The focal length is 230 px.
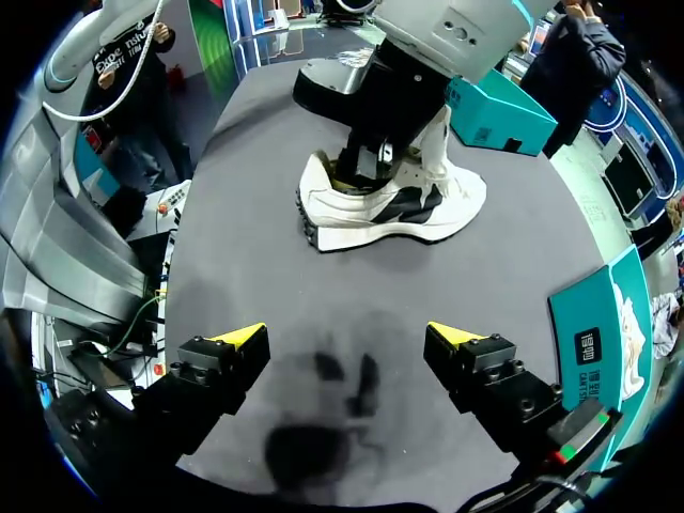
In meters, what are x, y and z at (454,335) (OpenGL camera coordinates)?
(0.051, -0.042, -0.092)

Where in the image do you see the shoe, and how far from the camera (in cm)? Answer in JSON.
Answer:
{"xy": [390, 197], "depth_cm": 25.0}

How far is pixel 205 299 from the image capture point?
0.273 m

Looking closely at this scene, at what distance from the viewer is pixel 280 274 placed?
295 millimetres

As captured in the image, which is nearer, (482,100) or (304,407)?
(304,407)

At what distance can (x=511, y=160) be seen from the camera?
42.9cm

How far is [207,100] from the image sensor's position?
2.074 m

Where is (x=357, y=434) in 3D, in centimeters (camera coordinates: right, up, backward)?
(1.3, -22.4, -20.0)

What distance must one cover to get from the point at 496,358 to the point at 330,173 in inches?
9.47

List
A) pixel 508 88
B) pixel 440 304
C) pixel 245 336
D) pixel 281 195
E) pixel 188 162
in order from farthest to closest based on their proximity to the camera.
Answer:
pixel 188 162
pixel 508 88
pixel 281 195
pixel 440 304
pixel 245 336

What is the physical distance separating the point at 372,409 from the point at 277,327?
0.156 m

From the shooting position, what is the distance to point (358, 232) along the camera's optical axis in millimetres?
292

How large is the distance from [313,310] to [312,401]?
0.116 metres

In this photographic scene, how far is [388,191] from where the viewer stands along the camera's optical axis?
0.806 feet

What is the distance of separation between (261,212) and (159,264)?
498mm

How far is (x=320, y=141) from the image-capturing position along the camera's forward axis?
0.424 m

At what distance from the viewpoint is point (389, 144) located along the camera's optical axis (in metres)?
0.180

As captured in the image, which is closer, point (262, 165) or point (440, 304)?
point (440, 304)
